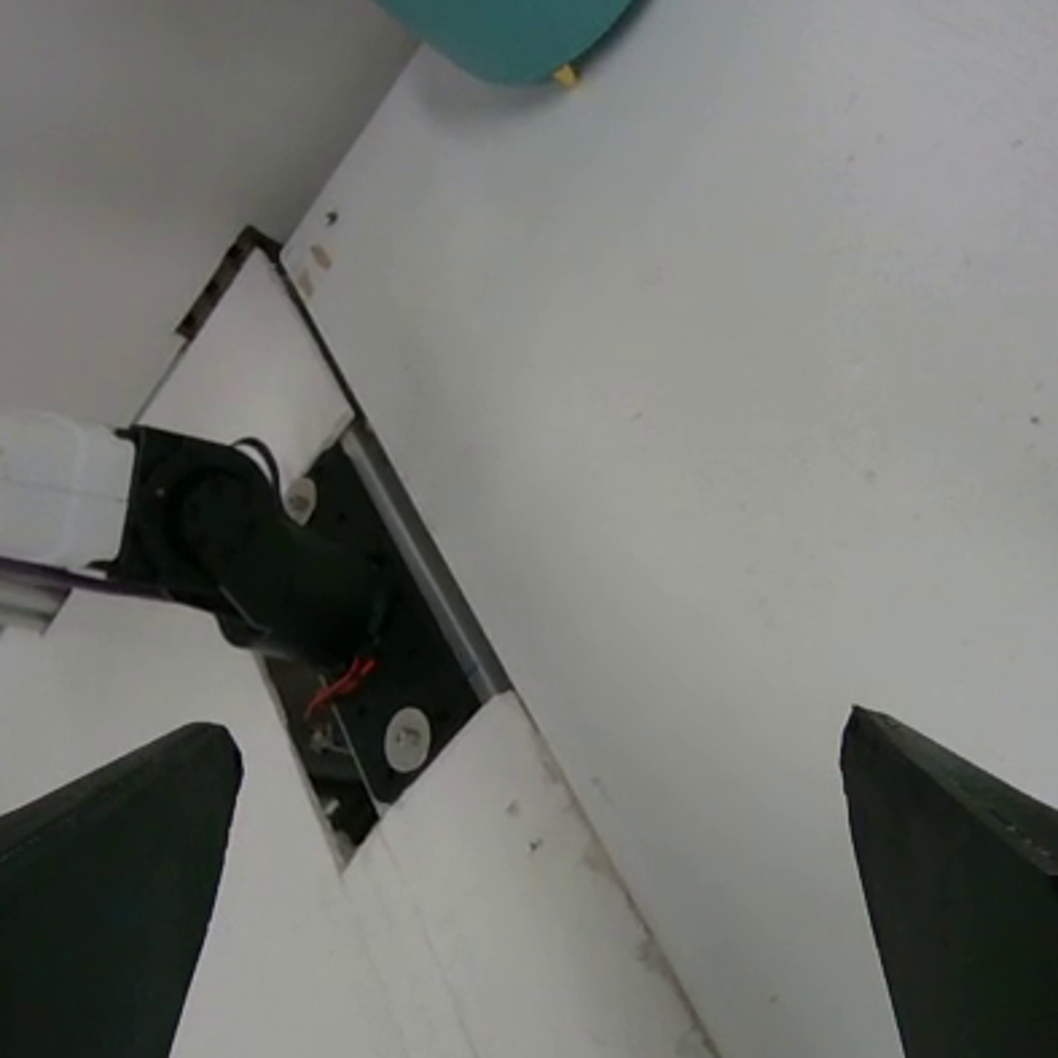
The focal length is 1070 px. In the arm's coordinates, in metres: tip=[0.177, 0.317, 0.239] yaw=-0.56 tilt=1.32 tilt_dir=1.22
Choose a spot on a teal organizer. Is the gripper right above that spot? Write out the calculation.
Teal organizer: at (511, 17)
Where the gripper would land: (1037, 879)
Gap right in the image ≈ -0.141 m
Gap up in the image ≈ 0.379 m
Image right, in the arm's axes = (cos(yaw), sin(yaw)) = (cos(-0.56), sin(-0.56)) = (0.847, -0.531)
Image up, in the arm's axes = (-sin(yaw), cos(yaw)) = (0.531, 0.847)
Move = gap right × image right + gap up × image up = -0.141 × (0.847, -0.531) + 0.379 × (0.531, 0.847) = (0.082, 0.396) m
New position = tip + move = (0.177, 0.317) + (0.082, 0.396) = (0.259, 0.713) m
Length of the move = √(0.082² + 0.396²) = 0.404 m
Lined up (within 0.02 m)? 0.404 ≥ 0.02, so no
